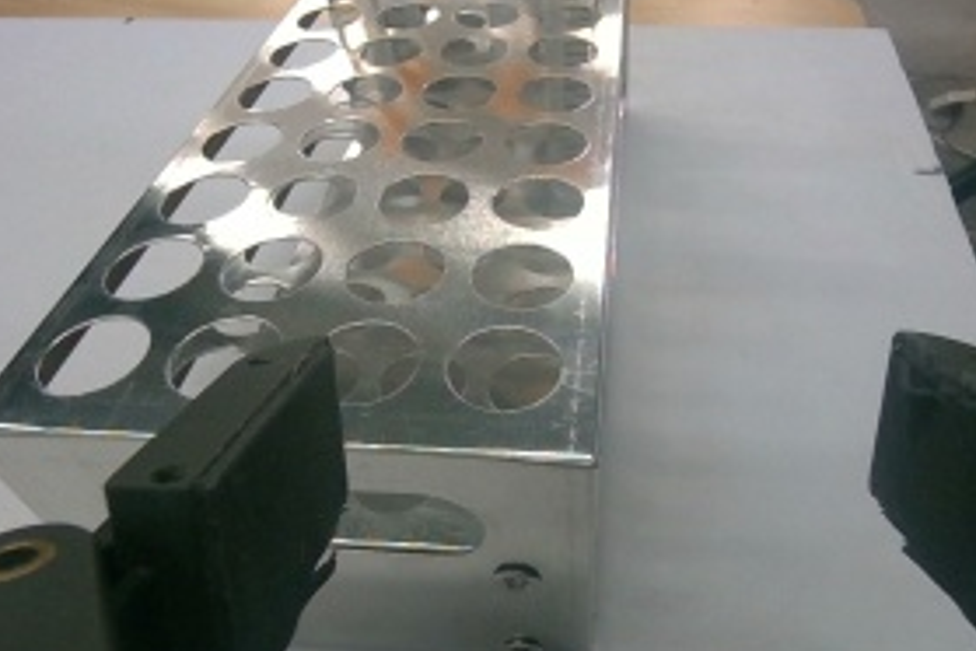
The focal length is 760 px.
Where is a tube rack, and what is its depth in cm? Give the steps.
Pixel: (393, 232)
Endpoints: (68, 287), (603, 315)
Apparent size = sqrt((603 - 68)**2 + (315 - 287)**2) = 536 px
Actual size ~ 10.1 cm
Depth = focal length * actual size / apparent size = 760 * 10.1 / 536 = 14.3 cm
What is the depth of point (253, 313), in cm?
13.7
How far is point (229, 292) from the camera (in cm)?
14.1
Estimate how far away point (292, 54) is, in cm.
21.1
